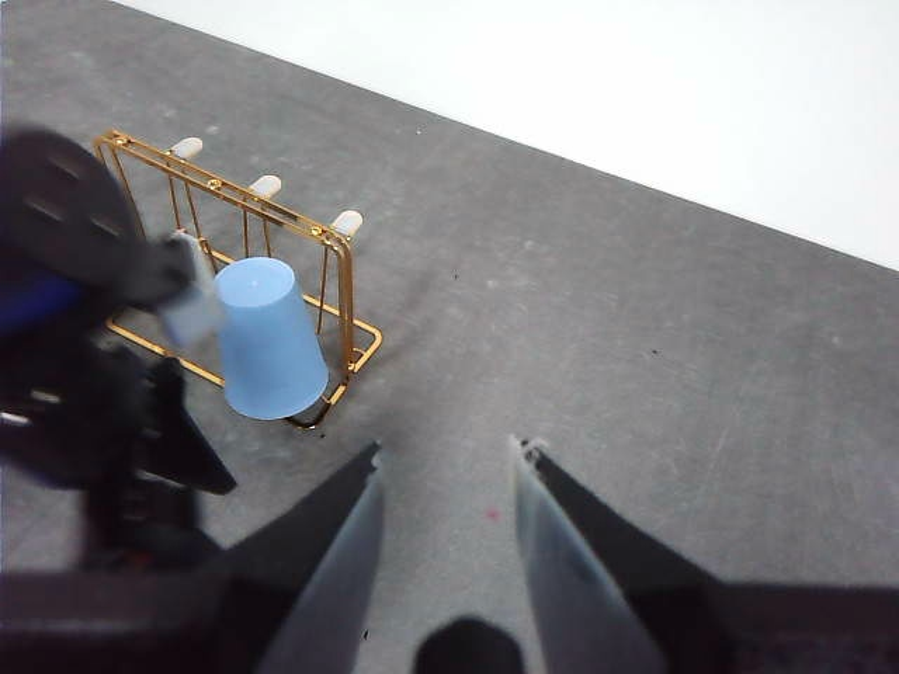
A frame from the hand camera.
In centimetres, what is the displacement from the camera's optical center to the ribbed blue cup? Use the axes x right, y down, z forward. [-13.5, 0.5, 44.9]
